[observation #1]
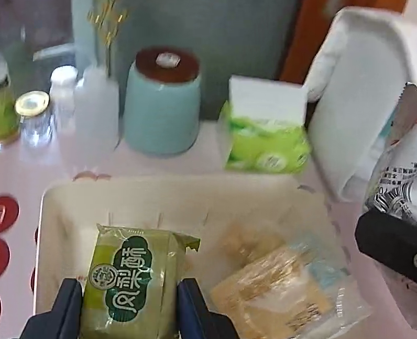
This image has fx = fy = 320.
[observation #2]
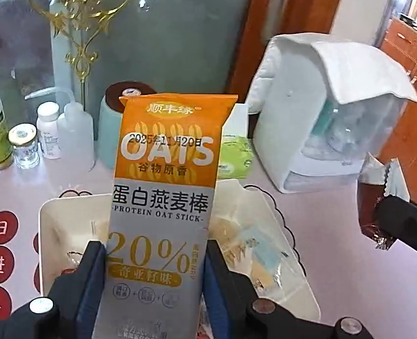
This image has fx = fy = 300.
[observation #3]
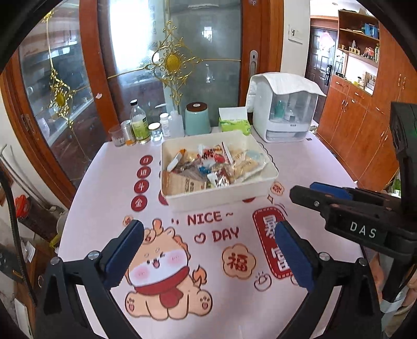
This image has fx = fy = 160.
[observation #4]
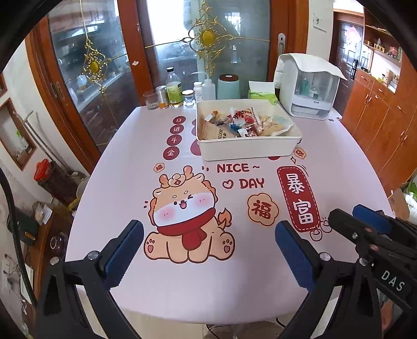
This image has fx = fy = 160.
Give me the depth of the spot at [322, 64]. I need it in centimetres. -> roughly 40.1 cm
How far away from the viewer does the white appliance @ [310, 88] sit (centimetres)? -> roughly 50.7 cm
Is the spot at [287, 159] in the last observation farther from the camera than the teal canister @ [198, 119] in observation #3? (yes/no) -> no
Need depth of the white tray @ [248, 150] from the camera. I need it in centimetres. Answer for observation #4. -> roughly 43.6 cm
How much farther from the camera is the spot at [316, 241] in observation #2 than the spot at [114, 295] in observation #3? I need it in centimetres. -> 25.4 cm
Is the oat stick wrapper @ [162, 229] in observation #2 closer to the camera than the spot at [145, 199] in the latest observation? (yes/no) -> yes
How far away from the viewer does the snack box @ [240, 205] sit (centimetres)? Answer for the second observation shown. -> roughly 47.8 cm
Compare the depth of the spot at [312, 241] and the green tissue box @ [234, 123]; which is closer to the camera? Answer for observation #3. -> the spot at [312, 241]
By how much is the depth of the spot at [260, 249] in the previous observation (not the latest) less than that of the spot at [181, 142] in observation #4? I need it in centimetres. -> 18.5 cm
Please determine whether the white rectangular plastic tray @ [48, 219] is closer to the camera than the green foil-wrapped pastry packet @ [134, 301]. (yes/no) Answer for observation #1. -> no
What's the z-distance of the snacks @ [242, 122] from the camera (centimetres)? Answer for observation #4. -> roughly 50.7 cm
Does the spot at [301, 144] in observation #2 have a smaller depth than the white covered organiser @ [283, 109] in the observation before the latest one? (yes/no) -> yes
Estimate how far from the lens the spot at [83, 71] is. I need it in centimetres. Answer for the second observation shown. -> roughly 47.7 cm
